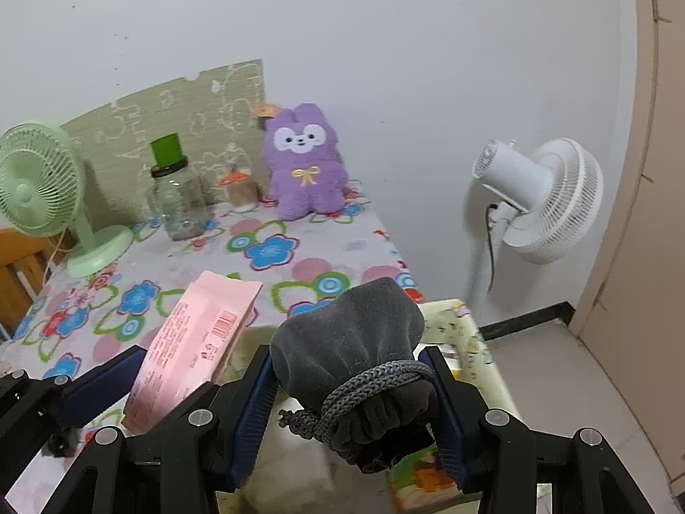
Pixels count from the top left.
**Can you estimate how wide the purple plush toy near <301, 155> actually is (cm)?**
Approx. 12.3 cm.

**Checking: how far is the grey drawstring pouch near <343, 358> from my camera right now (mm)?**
Approx. 95 mm.

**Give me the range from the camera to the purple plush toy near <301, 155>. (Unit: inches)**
Approx. 21.1 in.

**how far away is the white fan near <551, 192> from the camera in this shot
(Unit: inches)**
Approx. 21.8 in.

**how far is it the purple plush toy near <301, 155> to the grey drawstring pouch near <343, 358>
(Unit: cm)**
Approx. 49.8 cm.

